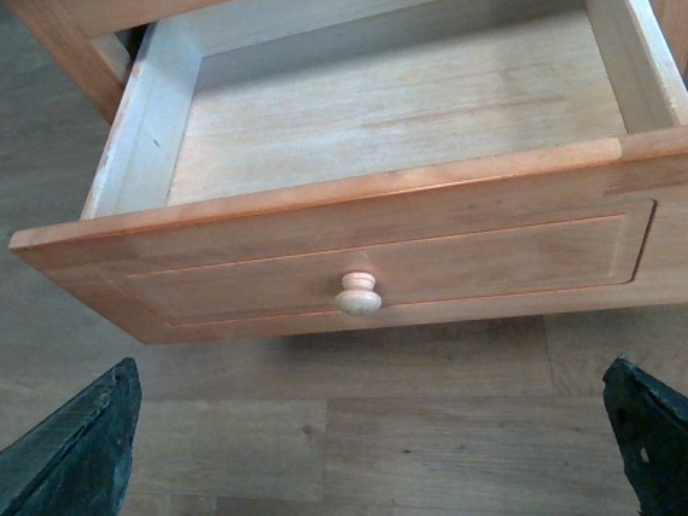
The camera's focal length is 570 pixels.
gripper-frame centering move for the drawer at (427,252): right 4.9cm / down 7.8cm
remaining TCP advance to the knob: 17.4cm
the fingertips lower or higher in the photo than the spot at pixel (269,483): higher
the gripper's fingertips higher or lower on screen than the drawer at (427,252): lower
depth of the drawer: 29.0cm
